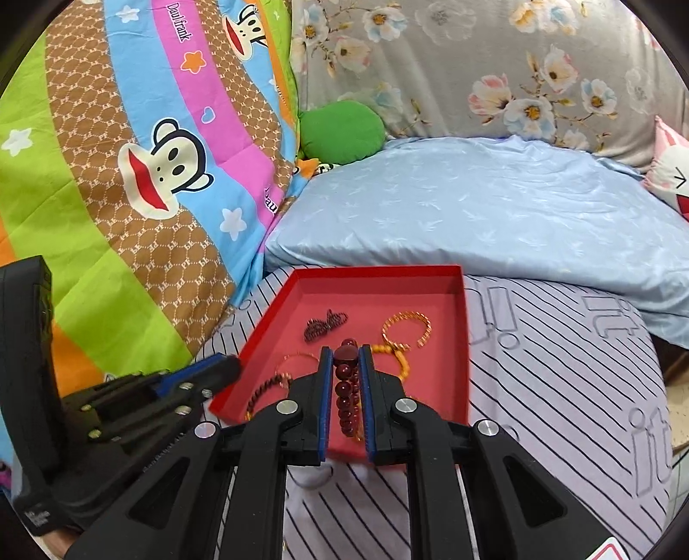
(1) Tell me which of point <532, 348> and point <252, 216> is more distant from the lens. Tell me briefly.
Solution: Looks like point <252, 216>.
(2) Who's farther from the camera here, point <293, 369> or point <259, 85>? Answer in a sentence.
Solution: Point <259, 85> is the more distant one.
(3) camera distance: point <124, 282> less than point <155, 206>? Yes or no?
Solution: yes
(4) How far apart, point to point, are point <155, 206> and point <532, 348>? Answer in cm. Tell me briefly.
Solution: approx 58.1 centimeters
